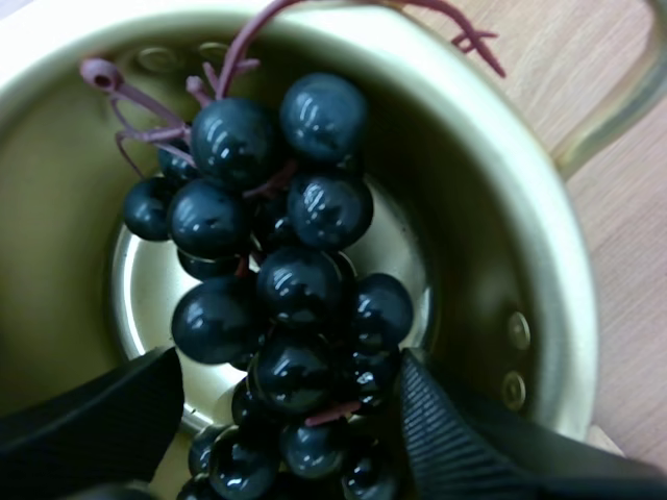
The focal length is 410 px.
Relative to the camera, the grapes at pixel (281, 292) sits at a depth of 9 cm.
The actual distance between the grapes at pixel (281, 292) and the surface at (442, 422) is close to 4 cm.
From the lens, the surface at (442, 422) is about 8 cm away.
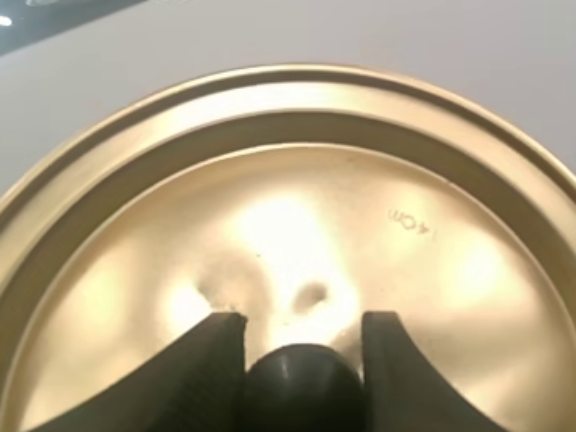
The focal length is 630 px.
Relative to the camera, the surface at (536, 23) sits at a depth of 42 cm.
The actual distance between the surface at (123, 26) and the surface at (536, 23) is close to 29 cm.
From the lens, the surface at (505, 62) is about 43 cm away.
